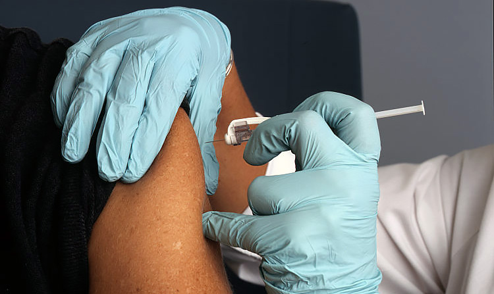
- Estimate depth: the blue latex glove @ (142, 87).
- 0.422 meters
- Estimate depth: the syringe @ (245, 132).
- 0.434 meters
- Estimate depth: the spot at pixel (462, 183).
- 0.521 meters
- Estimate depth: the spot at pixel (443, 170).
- 0.554 meters
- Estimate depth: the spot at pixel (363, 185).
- 0.402 meters
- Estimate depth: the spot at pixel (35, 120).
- 0.417 meters
